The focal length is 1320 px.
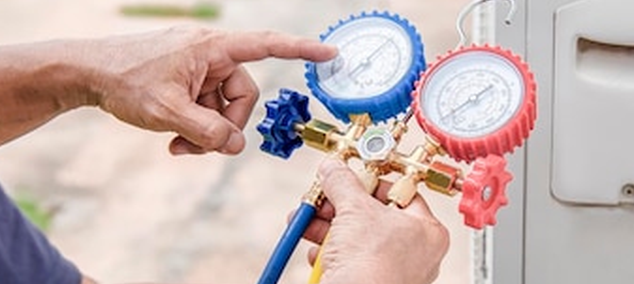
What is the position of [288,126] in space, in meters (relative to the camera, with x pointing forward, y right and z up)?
(1.05, -0.02, 0.01)

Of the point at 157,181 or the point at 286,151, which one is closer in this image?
the point at 286,151

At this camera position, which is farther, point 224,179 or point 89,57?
point 224,179

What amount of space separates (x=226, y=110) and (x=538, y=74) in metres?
0.29

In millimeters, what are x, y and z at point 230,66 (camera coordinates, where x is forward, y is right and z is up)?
(1173, -76, 67)

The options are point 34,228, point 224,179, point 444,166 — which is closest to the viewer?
point 34,228

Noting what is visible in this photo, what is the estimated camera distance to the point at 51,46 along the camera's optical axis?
48.4 inches

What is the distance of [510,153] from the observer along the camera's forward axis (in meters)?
1.04

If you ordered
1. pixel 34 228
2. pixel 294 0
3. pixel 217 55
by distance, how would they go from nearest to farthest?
1. pixel 34 228
2. pixel 217 55
3. pixel 294 0

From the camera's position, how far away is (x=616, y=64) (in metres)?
1.11

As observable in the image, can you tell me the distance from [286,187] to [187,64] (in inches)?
104

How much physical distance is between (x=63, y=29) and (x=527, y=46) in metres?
4.51

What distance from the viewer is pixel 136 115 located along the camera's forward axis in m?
1.15

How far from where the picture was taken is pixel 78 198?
3785mm

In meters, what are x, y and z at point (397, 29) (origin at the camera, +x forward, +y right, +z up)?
(1.04, 0.06, 0.09)

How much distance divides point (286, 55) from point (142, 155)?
3031mm

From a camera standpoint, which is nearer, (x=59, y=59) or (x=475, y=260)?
(x=59, y=59)

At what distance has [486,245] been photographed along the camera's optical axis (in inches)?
56.5

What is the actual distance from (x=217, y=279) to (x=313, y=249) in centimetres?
215

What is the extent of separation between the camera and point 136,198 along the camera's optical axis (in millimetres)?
3755

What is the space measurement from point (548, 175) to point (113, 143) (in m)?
3.16

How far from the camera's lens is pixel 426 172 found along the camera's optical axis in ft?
3.16

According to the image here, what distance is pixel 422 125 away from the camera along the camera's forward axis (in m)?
0.96
